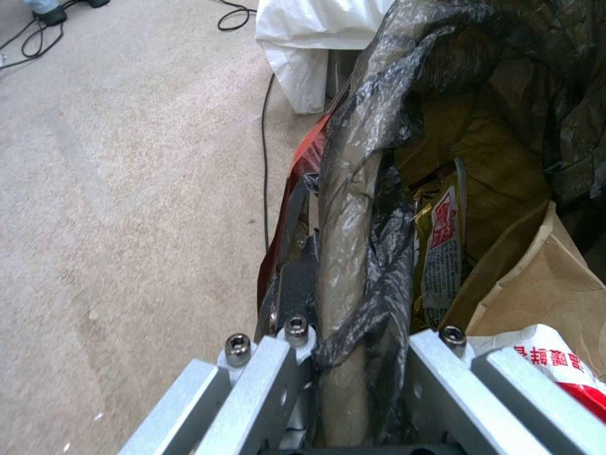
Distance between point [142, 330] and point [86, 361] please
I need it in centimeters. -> About 8 centimetres.
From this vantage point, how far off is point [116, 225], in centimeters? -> About 56 centimetres.
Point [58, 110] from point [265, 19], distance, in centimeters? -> About 63 centimetres.
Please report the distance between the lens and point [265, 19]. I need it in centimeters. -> About 53 centimetres.
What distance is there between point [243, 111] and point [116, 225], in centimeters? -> About 34 centimetres.
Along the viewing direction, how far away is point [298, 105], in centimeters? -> About 64 centimetres.
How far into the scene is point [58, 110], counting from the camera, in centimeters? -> About 80 centimetres.
